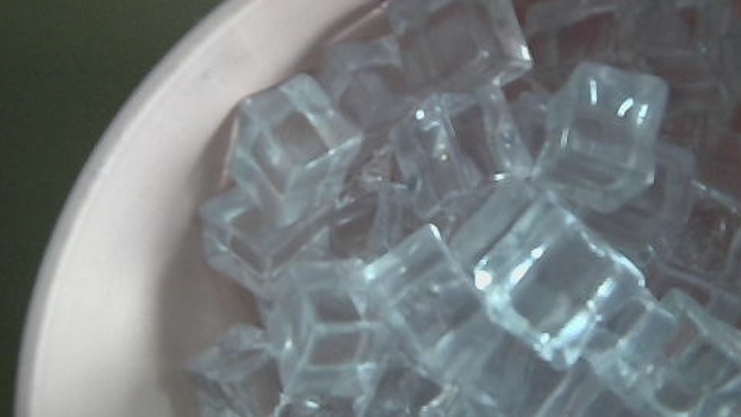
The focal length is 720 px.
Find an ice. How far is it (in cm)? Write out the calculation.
Location: (606, 114)
Endpoints: (586, 209), (615, 68)
Size in the image = √((615 - 586)² + (209 - 68)²) = 144 px
Actual size ≈ 3.1 cm
Distance = focal length × actual size / size in the image = 720 × 3.1 / 144 = 15.5 cm
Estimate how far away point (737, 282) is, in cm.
17.2
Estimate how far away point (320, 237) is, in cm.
17.1
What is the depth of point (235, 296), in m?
0.184
